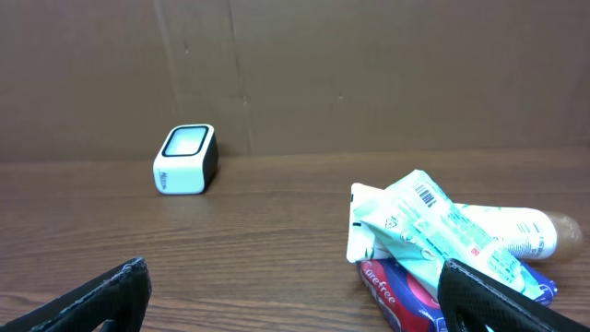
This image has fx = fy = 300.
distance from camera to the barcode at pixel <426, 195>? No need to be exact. 10 in
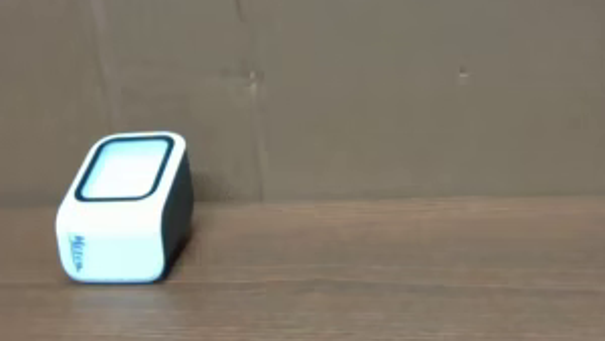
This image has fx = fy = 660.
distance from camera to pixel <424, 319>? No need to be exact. 17 in
